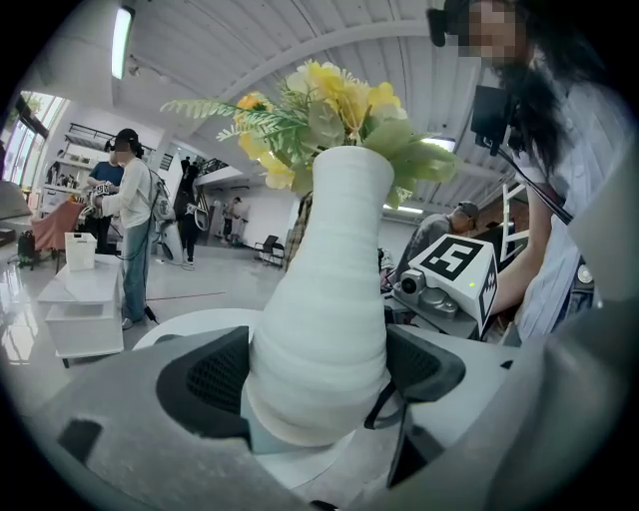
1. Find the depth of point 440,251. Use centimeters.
approx. 13.8 cm
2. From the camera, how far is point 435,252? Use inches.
approx. 5.7 in
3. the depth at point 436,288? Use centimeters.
approx. 11.9 cm
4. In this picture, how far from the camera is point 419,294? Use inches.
approx. 5.0 in
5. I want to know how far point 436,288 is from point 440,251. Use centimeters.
approx. 4.6 cm
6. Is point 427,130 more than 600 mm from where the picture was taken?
yep
